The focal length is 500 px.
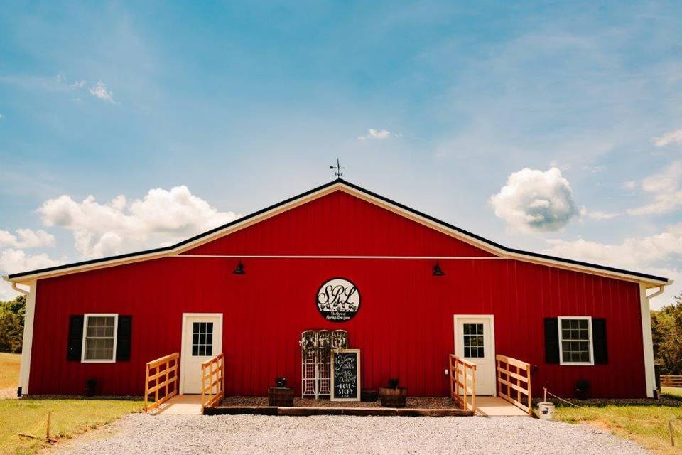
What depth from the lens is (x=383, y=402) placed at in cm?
1105

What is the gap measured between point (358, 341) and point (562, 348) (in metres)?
5.23

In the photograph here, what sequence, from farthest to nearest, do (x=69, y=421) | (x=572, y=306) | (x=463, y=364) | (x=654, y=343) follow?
(x=654, y=343)
(x=572, y=306)
(x=463, y=364)
(x=69, y=421)

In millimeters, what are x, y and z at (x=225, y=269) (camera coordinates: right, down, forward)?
(-3033, 1092, 13078)

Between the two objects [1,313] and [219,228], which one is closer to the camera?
[219,228]

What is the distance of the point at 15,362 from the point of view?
72.3ft

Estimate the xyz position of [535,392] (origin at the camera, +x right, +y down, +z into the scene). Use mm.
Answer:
(4922, 4166, 12609)

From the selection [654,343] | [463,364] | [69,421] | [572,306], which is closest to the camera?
[69,421]

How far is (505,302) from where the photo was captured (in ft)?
42.6

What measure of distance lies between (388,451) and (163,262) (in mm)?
8030

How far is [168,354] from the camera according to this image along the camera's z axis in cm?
1270

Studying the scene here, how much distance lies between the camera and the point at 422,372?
12633 millimetres

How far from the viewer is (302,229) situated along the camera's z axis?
520 inches

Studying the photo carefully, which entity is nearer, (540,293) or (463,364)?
(463,364)

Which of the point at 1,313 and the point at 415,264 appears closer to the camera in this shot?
the point at 415,264

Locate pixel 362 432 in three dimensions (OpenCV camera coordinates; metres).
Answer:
(0.38, 3.63, 8.81)

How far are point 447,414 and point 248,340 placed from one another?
528 centimetres

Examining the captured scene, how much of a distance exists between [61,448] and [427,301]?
8575 millimetres

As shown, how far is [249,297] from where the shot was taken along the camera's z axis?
42.4ft

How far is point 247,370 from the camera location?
12.6m

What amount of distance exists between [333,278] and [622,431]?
7.03 metres

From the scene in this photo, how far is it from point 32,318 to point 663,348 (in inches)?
1637

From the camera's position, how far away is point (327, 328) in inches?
503
